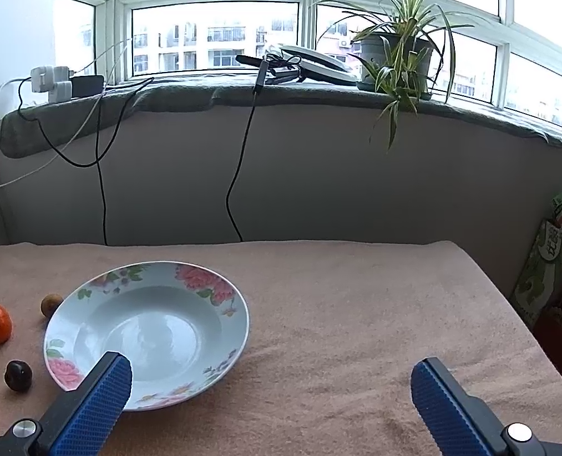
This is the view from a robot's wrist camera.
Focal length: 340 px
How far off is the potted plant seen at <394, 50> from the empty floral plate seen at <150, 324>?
Approximately 47.9 cm.

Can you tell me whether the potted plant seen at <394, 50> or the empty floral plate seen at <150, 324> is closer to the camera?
The empty floral plate.

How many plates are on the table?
There is one plate on the table.

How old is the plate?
Can't tell from the photo.

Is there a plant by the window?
Yes, there is a plant by the window.

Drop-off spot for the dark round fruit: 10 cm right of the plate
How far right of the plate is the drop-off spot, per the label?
The label says 10 cm.

